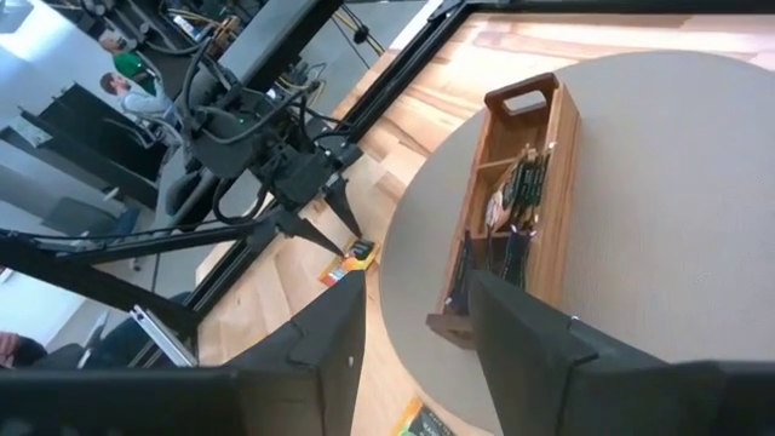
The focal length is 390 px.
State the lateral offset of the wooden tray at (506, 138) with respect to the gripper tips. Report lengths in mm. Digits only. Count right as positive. 115
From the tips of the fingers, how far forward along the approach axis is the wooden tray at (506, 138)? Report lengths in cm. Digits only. 31.2
